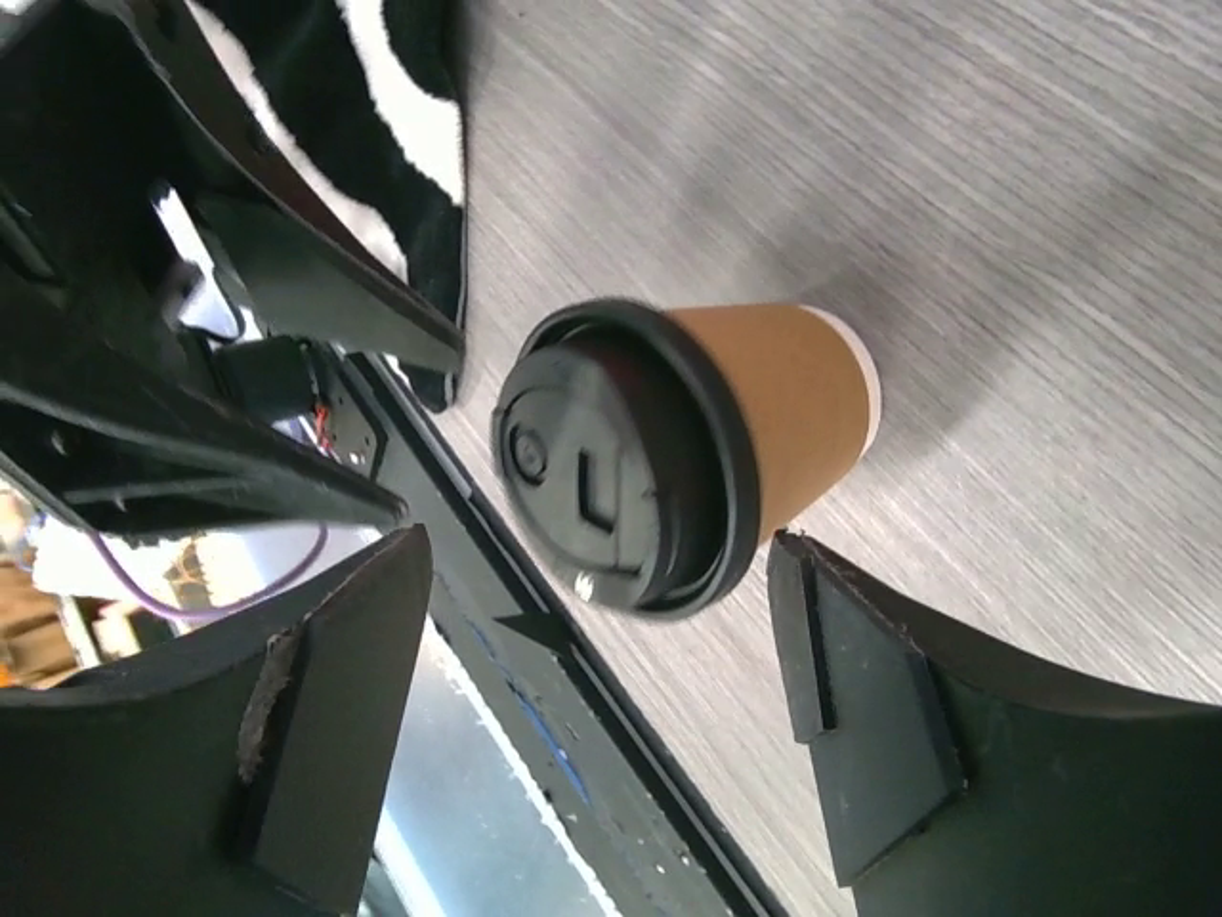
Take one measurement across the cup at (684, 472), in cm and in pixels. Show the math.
Real span: about 7.9 cm
Edge pixels: (681, 614), (688, 308)
Span in pixels = sqrt((688 - 681)^2 + (614 - 308)^2) = 306 px
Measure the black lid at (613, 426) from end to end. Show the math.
Real span: about 8.3 cm
Edge pixels: (568, 310), (685, 611)
Span in pixels = sqrt((685 - 568)^2 + (611 - 310)^2) = 323 px
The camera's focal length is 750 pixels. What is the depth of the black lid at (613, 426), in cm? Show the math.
Distance from the camera = focal length * real span / span in pixels = 750 * 8.3 / 323 = 19.3 cm
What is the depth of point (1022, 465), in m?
0.21
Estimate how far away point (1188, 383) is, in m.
0.18
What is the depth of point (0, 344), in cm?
14.1
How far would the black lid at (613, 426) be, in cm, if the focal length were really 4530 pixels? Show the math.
Distance from the camera = focal length * real span / span in pixels = 4530 * 8.3 / 323 = 116.4 cm
